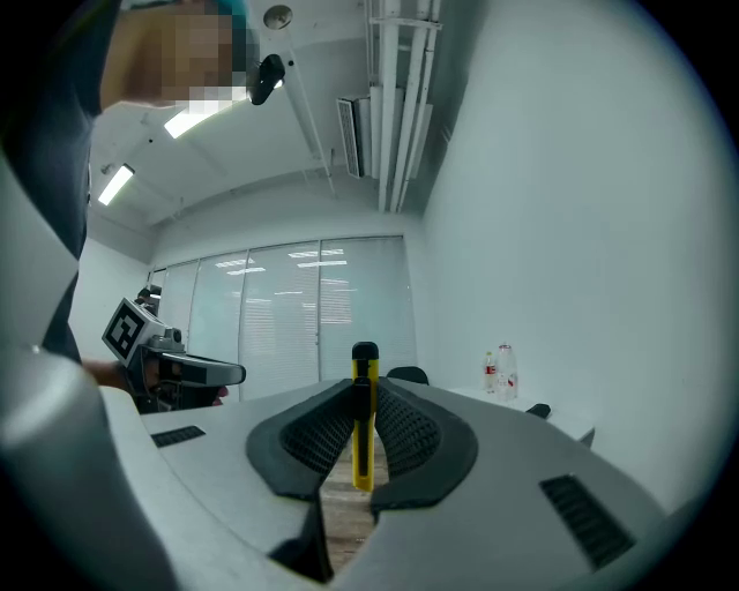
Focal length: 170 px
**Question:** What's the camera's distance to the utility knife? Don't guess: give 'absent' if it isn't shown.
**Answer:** 0.10 m

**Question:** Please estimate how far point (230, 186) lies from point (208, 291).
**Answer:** 1.84 m

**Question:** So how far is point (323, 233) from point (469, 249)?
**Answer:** 1.88 m

